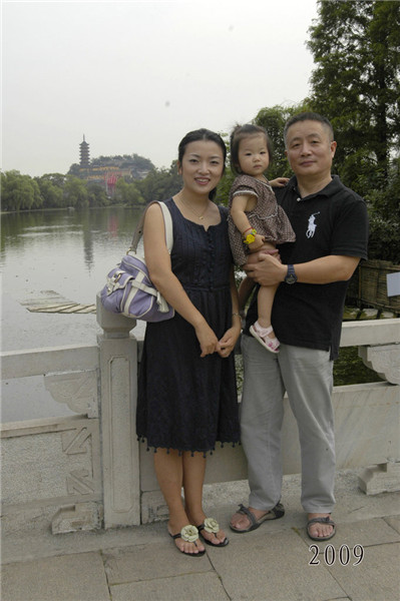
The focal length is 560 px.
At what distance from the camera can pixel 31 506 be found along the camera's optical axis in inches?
80.6

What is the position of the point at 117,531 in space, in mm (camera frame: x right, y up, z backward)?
(-309, -867, -2119)

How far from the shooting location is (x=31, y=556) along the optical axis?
1956 mm

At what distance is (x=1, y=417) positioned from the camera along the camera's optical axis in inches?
214

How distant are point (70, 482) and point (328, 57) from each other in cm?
1314

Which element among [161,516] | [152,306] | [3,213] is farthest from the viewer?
[3,213]

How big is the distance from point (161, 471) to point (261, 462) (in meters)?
0.37

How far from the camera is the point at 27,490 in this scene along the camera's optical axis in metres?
2.02

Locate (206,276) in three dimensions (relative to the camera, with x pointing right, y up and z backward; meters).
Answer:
(0.02, 0.08, -1.95)

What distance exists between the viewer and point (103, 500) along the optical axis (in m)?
2.12

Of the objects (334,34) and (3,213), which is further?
(3,213)

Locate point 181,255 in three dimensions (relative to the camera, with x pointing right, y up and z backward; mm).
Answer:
(-61, 150, -1899)

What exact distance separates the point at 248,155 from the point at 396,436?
52.1 inches

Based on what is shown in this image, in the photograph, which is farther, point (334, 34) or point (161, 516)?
point (334, 34)

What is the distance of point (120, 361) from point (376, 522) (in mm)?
1158

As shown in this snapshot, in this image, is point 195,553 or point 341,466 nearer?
point 195,553

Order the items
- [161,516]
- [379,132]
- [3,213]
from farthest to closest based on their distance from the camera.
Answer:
1. [3,213]
2. [379,132]
3. [161,516]

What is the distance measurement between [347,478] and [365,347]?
67cm

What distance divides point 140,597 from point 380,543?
87 cm

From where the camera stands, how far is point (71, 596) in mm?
1744

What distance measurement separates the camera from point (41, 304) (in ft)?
39.6

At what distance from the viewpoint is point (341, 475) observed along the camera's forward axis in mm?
2590

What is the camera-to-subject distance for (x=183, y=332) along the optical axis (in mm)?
1922
